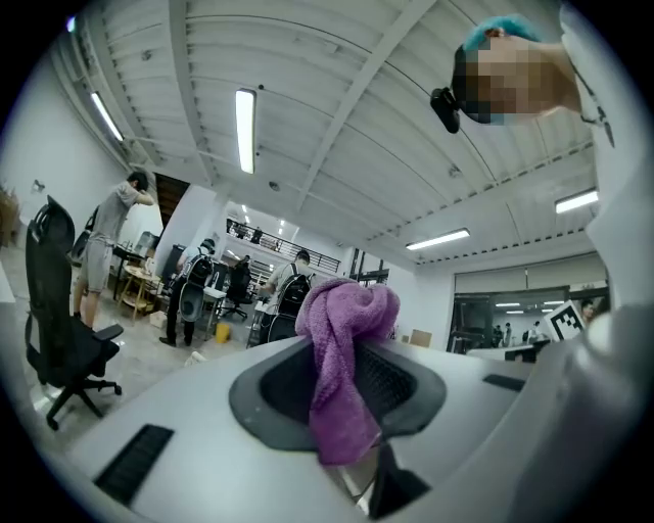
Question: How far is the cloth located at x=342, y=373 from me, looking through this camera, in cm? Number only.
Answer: 8.5

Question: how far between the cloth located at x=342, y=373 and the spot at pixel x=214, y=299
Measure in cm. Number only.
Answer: 288.4

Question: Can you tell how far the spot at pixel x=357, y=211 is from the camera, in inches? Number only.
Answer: 109.1

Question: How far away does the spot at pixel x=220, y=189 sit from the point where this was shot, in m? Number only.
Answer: 2.578

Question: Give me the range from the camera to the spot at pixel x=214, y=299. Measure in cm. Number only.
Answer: 216.2

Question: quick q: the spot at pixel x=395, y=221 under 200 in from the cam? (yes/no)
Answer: yes

